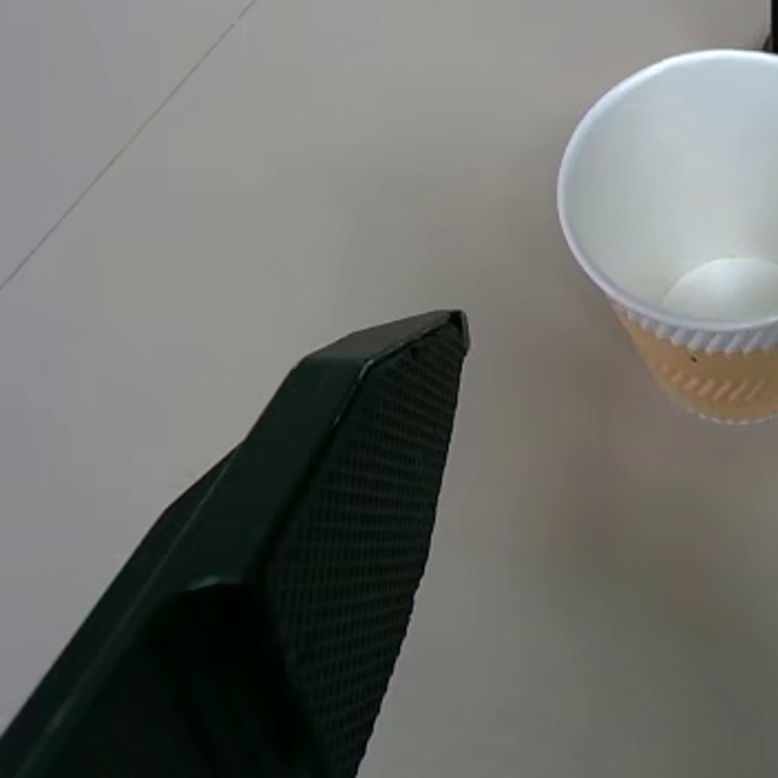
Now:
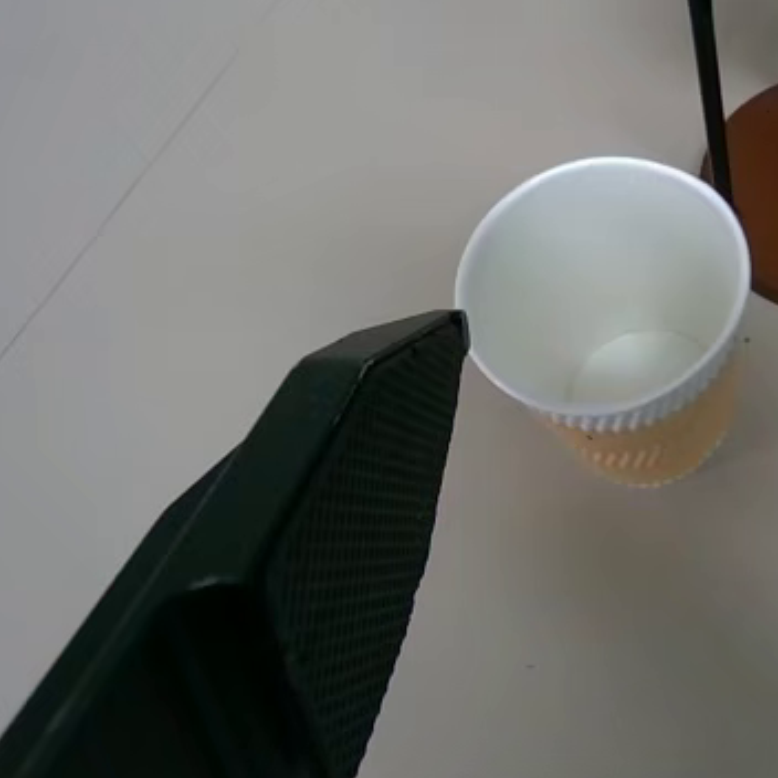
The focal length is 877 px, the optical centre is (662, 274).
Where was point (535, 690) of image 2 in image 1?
[604, 630]
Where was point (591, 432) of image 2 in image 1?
[698, 351]
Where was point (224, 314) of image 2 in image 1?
[287, 207]
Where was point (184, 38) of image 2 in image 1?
out of view
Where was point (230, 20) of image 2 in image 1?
out of view
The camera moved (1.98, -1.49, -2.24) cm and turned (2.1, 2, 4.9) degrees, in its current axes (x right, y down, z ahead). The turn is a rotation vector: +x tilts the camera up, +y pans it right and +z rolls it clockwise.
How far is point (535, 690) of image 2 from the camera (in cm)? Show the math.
In image 1: (604, 630)
Lens distortion: small
With the camera's turn undone = (604, 630) rotated by (-2.1, -2, -4.9) degrees = (605, 674)
Shift in x = 605 - 535 = 70 px
Pixels from centre = 605 - 662 = -57 px
Depth = (focal length * move right - pixels from centre * move ahead) / shift = (877 * 1.98 - (-57) * (-2.24)) / 70 = (1736.46 - 127.68) / 70 = 1608.78 / 70 = 23.0 cm
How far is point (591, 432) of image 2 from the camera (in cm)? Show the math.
In image 1: (698, 351)
Lens distortion: small
With the camera's turn undone = (698, 351) rotated by (-2.1, -2, -4.9) degrees = (675, 381)
Shift in x = 675 - 591 = 84 px
Pixels from centre = 675 - 662 = 13 px
Depth = (focal length * move right - pixels from centre * move ahead) / shift = (877 * 1.98 - 13 * (-2.24)) / 84 = (1736.46 - (-29.12)) / 84 = 1765.58 / 84 = 21.0 cm
